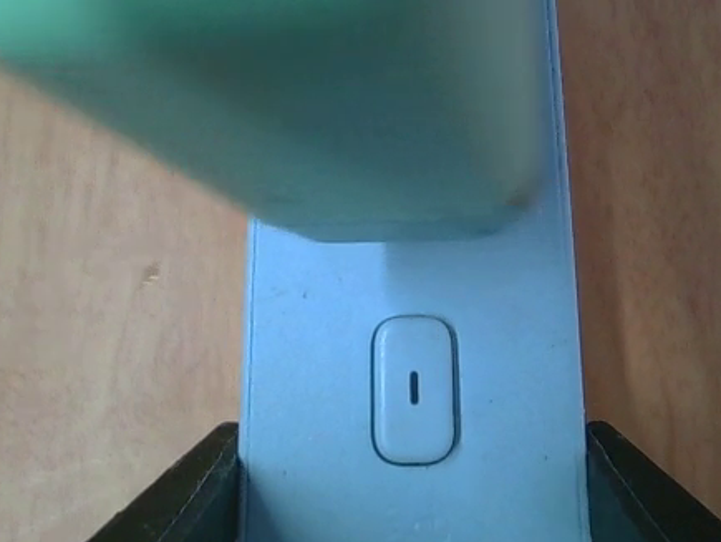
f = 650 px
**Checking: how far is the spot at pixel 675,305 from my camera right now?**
about 11.1 cm

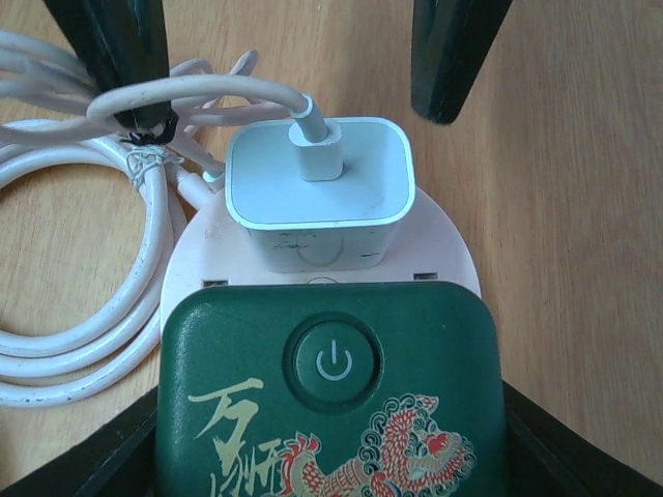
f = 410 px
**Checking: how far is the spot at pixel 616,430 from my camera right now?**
about 14.4 cm

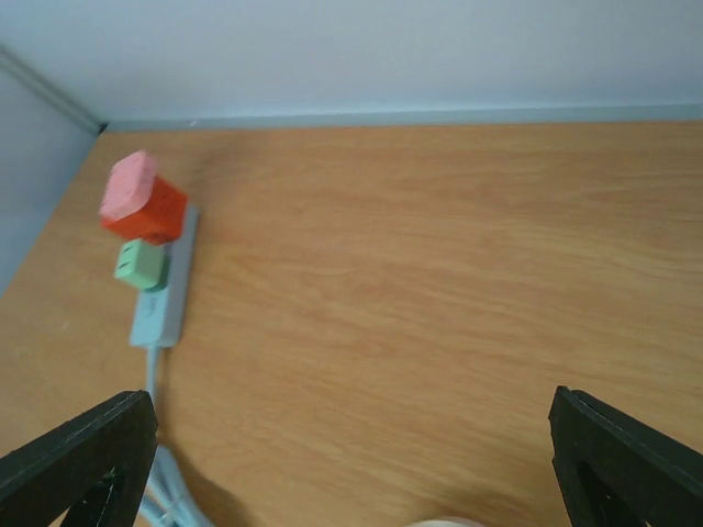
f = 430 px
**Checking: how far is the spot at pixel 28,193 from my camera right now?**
about 72.1 cm

